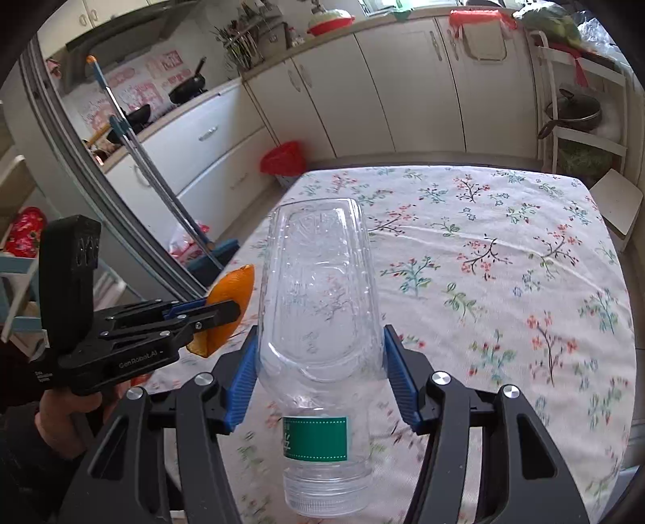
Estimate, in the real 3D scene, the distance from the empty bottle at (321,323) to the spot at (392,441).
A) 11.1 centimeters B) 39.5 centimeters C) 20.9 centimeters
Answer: A
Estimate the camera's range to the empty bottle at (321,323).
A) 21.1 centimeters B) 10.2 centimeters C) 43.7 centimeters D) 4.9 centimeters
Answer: B
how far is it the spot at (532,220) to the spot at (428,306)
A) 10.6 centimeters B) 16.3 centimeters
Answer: B
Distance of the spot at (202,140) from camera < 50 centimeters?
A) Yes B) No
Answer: B
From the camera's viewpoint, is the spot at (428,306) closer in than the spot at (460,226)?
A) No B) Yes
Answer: B
